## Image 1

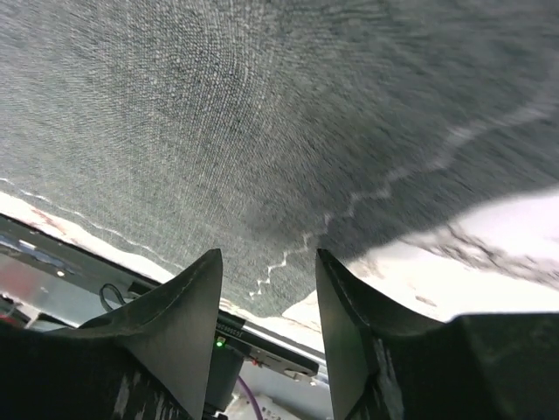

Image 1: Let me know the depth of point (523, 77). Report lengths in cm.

approx. 7.4 cm

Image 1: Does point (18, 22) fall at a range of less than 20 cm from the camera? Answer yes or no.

yes

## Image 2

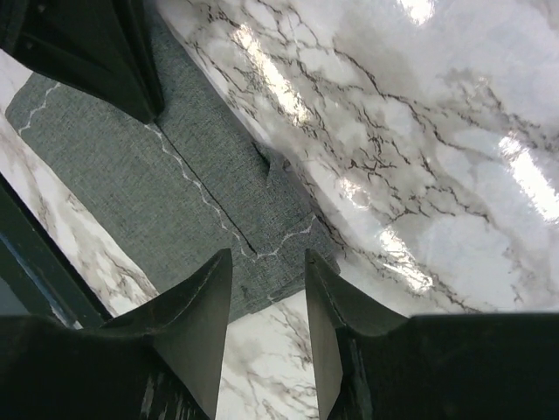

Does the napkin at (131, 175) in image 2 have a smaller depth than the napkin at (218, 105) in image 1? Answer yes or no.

no

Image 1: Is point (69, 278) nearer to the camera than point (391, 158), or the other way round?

point (391, 158)

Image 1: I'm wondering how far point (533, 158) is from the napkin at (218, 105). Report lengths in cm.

approx. 9.0 cm

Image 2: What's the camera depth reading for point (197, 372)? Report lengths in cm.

approx. 8.7 cm

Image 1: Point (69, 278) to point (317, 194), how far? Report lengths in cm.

approx. 36.1 cm

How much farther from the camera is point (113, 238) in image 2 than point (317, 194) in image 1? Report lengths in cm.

15.8 cm

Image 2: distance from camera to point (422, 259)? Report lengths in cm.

approx. 20.6 cm

